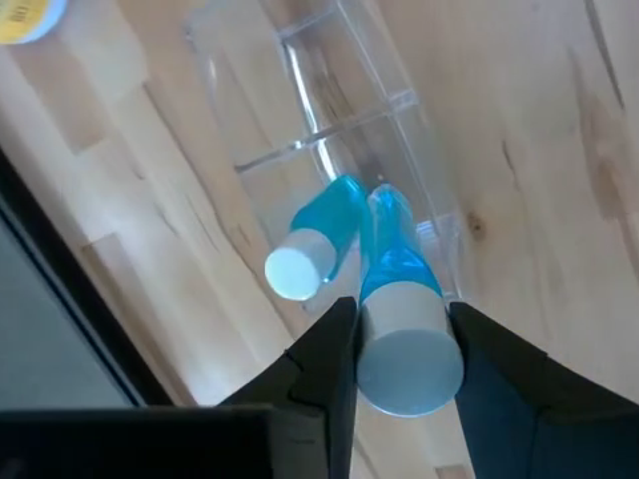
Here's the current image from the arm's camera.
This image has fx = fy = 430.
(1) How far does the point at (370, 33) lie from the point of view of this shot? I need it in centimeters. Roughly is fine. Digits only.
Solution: 21
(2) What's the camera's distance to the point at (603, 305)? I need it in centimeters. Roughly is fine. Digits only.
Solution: 22
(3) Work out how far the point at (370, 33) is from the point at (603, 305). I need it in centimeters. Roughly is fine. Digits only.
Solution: 19
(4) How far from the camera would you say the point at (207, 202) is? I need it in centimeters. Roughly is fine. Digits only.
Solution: 28
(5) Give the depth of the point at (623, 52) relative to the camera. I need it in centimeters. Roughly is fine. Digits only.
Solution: 17
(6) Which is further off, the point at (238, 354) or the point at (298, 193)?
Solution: point at (238, 354)
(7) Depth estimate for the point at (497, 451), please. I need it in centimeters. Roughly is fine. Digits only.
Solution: 7
